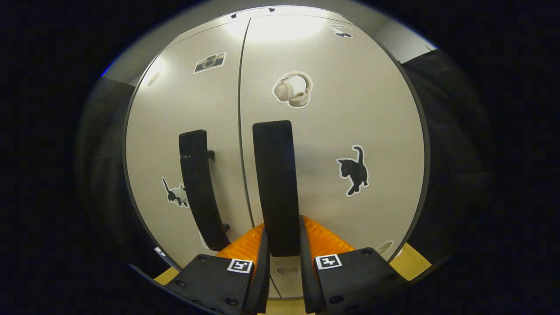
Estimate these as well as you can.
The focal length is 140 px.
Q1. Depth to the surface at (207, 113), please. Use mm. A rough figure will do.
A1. 139 mm.

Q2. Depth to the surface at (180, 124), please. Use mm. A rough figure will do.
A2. 141 mm.

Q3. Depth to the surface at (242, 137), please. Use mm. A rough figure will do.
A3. 139 mm.

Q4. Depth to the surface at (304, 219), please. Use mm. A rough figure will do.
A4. 131 mm.

